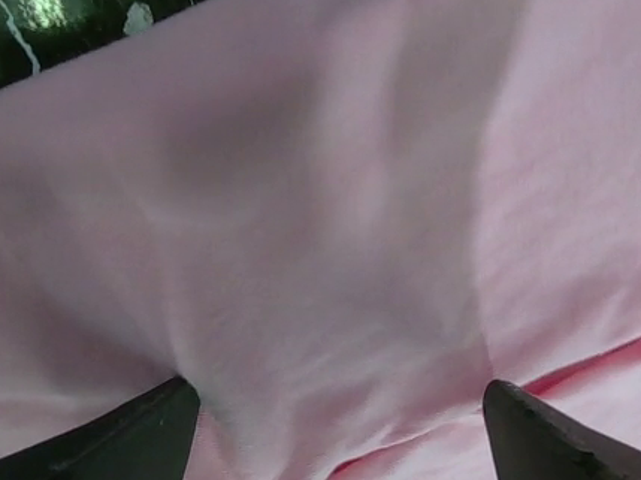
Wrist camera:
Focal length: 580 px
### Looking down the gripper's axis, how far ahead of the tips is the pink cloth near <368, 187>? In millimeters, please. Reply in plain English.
To be level with the pink cloth near <368, 187>, the gripper must still advance 19 millimeters.

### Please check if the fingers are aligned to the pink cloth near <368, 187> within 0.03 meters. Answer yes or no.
no

